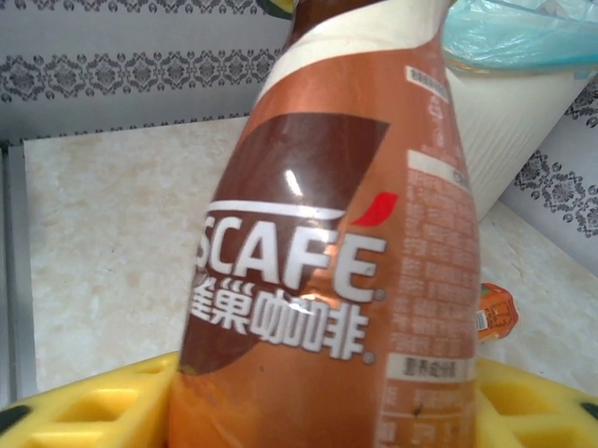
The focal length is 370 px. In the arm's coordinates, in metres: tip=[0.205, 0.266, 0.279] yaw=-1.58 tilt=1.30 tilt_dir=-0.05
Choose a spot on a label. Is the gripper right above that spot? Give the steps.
Label: pixel (318, 281)
Going straight down, the gripper lands at: (301, 366)
Error right in the image ≈ -0.004 m
Error up in the image ≈ -0.009 m (measured in the arm's xy plane; from this camera angle, the point appears above the landing spot)
Image right, in the arm's axes = (cos(yaw), sin(yaw)) = (cos(-1.58), sin(-1.58)) = (-0.009, -1.000)
Image up, in the arm's axes = (-sin(yaw), cos(yaw)) = (1.000, -0.009)
Move = error right * image right + error up * image up = -0.004 * (-0.009, -1.000) + (-0.009) * (1.000, -0.009) = (-0.009, 0.004) m
Goal = tip + move = (0.205, 0.266) + (-0.009, 0.004) = (0.196, 0.270) m
Length of the move = sqrt((-0.009)^2 + 0.004^2) = 0.010 m
Lined up (within 0.02 m)? 0.010 < 0.02, so yes
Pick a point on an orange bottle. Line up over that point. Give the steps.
Orange bottle: pixel (495, 314)
Going straight down, the gripper lands at: (301, 366)
Error right in the image ≈ 0.240 m
Error up in the image ≈ 0.183 m
Image right, in the arm's axes = (cos(yaw), sin(yaw)) = (cos(-1.58), sin(-1.58)) = (-0.009, -1.000)
Image up, in the arm's axes = (-sin(yaw), cos(yaw)) = (1.000, -0.009)
Move = error right * image right + error up * image up = 0.240 * (-0.009, -1.000) + 0.183 * (1.000, -0.009) = (0.181, -0.242) m
Goal = tip + move = (0.205, 0.266) + (0.181, -0.242) = (0.386, 0.024) m
Length of the move = sqrt(0.181^2 + (-0.242)^2) = 0.302 m
Lined up before the move (within 0.02 m)? 0.302 >= 0.02, so no
